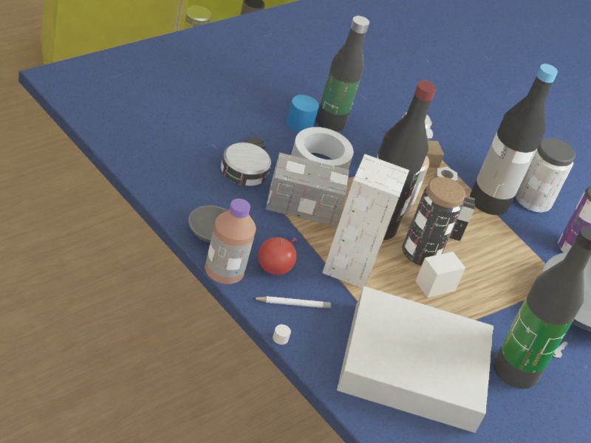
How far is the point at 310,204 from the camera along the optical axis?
1.85 metres

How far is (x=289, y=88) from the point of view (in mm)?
2156

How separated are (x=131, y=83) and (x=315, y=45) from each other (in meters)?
0.44

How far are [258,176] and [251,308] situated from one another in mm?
292

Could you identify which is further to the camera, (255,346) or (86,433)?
(255,346)

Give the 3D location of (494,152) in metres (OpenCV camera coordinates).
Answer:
(0.352, -0.122, 1.931)

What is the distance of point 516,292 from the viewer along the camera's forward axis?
185.9 centimetres

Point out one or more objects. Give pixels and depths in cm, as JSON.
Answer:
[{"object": "plug", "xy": [255, 142], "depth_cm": 199.6}]

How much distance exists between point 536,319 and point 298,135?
0.58 meters

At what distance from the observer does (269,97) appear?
6.961 ft

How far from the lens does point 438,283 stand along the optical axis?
5.861 feet

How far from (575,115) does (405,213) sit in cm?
58.7

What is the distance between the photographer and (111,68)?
2.08 metres

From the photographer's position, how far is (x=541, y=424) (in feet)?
5.43

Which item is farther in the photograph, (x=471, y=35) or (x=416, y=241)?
(x=471, y=35)

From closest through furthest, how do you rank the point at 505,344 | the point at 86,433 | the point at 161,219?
the point at 505,344
the point at 161,219
the point at 86,433

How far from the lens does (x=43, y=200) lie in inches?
122.94

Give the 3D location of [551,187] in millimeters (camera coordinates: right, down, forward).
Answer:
(466, -63, 1990)
